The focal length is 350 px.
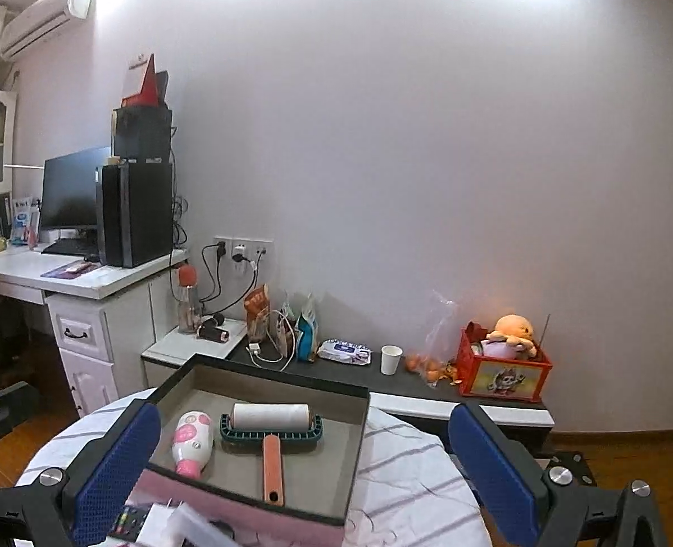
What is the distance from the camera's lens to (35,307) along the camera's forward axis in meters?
1.630

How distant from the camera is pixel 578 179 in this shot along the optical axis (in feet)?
3.384

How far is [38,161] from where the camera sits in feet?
4.415

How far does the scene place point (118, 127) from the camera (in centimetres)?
95.4

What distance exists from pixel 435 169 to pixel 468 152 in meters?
0.140

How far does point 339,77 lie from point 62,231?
149.7cm

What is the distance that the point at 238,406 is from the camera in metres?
0.409

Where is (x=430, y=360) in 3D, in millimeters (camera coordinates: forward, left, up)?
(1168, -334, -298)

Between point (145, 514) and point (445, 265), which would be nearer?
point (145, 514)

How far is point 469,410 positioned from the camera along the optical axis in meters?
0.096

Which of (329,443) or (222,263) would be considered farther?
(222,263)

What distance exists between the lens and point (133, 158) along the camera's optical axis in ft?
3.271

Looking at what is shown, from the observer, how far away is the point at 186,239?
1330 millimetres

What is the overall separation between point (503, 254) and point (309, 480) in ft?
3.476

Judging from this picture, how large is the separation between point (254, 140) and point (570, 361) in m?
1.524

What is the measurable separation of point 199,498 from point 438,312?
40.16 inches

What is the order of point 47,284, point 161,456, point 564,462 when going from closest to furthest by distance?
point 161,456
point 47,284
point 564,462

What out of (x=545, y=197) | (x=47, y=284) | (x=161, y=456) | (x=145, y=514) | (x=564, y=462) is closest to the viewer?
(x=145, y=514)

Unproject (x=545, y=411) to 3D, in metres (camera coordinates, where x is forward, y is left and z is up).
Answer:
(0.983, -0.745, -0.454)

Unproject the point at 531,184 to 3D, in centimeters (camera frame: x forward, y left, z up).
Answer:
(107.2, -69.9, 32.8)

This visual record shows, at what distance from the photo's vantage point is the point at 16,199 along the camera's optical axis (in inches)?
55.65

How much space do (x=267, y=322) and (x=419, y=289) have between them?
1.930 ft

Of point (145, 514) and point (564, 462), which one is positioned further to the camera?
point (564, 462)
